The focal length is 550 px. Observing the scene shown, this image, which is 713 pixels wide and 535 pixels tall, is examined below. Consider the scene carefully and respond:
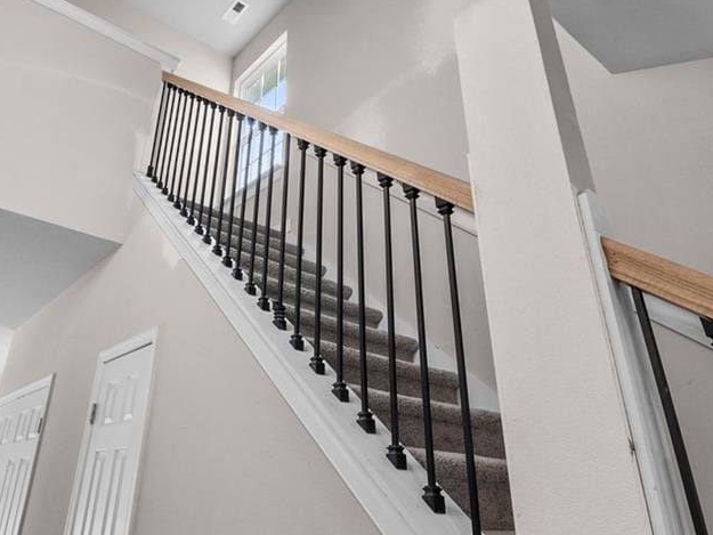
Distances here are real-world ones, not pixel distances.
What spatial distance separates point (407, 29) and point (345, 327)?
2360 mm

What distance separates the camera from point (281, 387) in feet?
5.41

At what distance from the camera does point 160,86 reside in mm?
3599

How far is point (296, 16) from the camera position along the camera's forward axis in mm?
5280

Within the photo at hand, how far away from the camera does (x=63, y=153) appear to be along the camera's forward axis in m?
3.00

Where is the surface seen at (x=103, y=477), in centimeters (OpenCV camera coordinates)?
(-117, 96, 247)

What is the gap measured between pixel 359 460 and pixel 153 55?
3273mm

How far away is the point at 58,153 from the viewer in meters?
2.98

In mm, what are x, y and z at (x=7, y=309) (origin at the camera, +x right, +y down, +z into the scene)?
(-2777, 340, 4088)

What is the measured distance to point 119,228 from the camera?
3115 mm

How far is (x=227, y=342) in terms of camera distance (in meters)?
1.97

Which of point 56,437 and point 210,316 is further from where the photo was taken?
point 56,437

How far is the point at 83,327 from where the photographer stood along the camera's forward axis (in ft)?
10.7

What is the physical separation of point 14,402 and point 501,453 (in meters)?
3.51

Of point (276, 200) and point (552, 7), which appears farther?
point (276, 200)

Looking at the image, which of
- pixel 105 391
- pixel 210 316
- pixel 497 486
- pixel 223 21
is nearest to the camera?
pixel 497 486

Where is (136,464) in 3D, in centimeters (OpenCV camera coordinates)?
(-91, 81, 222)

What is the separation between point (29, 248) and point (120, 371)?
1125mm

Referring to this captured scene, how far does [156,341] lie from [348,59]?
291cm

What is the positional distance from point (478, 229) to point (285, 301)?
133cm

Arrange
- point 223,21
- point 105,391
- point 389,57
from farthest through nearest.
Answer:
point 223,21 → point 389,57 → point 105,391

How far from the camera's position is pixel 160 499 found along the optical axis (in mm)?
2044

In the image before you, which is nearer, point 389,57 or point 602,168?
point 602,168
